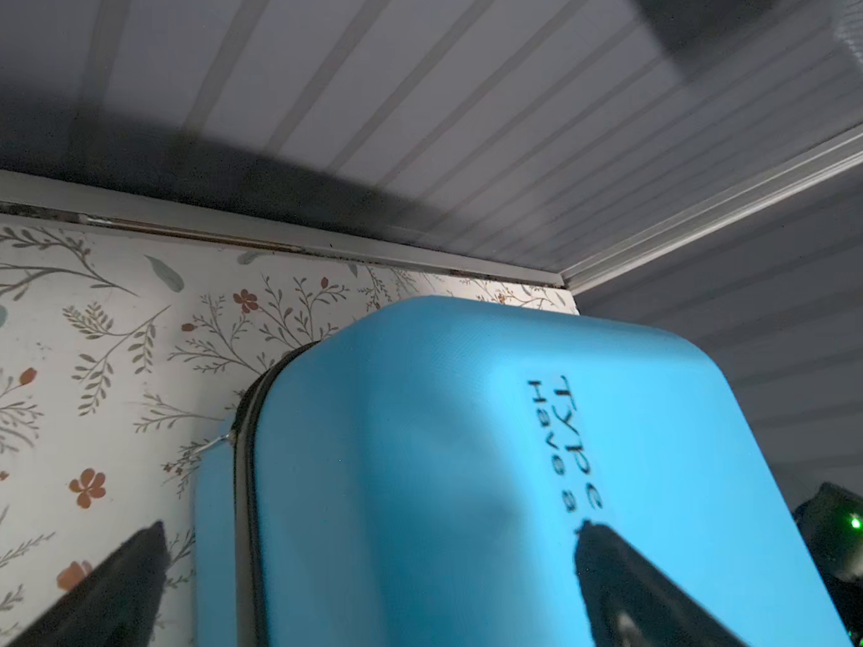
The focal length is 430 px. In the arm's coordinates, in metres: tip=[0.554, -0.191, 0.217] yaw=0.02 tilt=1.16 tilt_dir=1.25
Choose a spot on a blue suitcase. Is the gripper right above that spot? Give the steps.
Blue suitcase: at (419, 486)
Where the gripper would land: (143, 584)
Error right in the image ≈ 0.026 m
Error up in the image ≈ 0.017 m
Image right, in the arm's axes = (cos(yaw), sin(yaw)) = (cos(0.02), sin(0.02)) = (1.000, 0.020)
Image up, in the arm's axes = (-sin(yaw), cos(yaw)) = (-0.020, 1.000)
Move = error right × image right + error up × image up = 0.026 × (1.000, 0.020) + 0.017 × (-0.020, 1.000) = (0.026, 0.018) m
New position = tip + move = (0.554, -0.191) + (0.026, 0.018) = (0.580, -0.173) m
Length of the move = √(0.026² + 0.018²) = 0.032 m
Lined up (within 0.02 m)? 0.032 ≥ 0.02, so no
